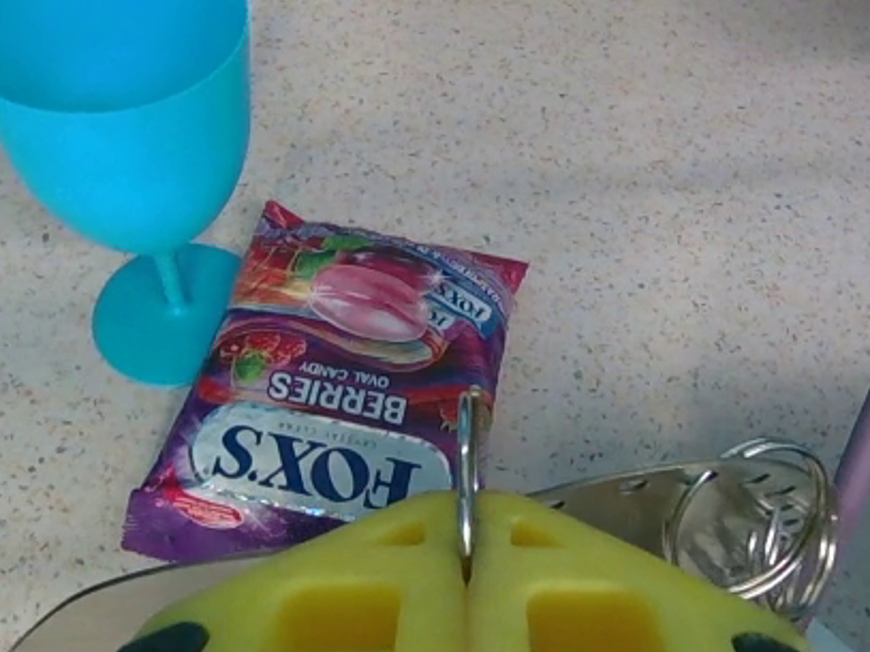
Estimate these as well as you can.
Prompt: Is the candy packet near 334,407 still farther away than 80 mm along the line the tool tip is pointing?
1) No
2) Yes
Response: 2

Prompt: The gripper needs to line up with the candy packet near 334,407; what side-to-side move does that take?
1) right by 52 mm
2) left by 52 mm
Response: 2

